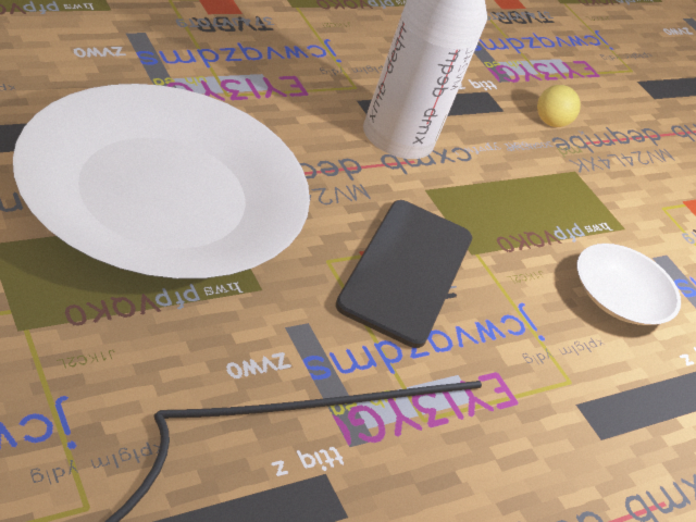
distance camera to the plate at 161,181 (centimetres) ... 80.2
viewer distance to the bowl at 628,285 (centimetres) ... 86.9
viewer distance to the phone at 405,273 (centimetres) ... 79.6
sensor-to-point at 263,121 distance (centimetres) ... 90.3
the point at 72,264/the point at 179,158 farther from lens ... point at 179,158
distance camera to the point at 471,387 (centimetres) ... 73.3
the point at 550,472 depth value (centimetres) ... 70.1
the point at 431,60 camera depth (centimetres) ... 85.0
